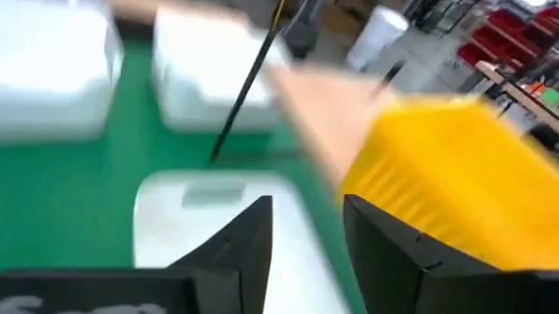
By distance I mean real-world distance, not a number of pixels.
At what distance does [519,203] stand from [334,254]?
0.617 feet

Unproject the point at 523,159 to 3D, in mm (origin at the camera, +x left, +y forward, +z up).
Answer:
(-212, 258, -2)

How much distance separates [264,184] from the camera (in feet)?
0.88

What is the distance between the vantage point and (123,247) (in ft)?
0.84

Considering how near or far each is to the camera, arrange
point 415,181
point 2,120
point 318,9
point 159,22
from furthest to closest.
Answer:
point 318,9, point 159,22, point 2,120, point 415,181

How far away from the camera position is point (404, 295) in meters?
0.06

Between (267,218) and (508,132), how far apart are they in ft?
0.91

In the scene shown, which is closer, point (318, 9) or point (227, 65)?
point (227, 65)

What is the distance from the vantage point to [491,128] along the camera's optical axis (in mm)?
274

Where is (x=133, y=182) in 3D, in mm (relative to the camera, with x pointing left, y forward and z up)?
(146, 297, -25)

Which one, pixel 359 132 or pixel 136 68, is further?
pixel 136 68

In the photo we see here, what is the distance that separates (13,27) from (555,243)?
1.801ft

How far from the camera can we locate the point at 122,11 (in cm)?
46.0

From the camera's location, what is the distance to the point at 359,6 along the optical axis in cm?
318.0

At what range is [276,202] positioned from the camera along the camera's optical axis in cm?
27.2

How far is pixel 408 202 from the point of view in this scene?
0.21 m

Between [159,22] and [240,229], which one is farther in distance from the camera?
[159,22]

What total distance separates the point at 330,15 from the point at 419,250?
373.9 cm

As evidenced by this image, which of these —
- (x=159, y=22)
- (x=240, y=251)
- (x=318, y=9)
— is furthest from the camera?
(x=318, y=9)

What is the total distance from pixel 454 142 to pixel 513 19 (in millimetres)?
3945

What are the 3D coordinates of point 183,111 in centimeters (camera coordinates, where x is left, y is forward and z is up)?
(11.4, 35.2, 5.3)

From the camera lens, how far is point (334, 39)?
3.40m

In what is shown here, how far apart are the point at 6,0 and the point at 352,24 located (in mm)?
3331
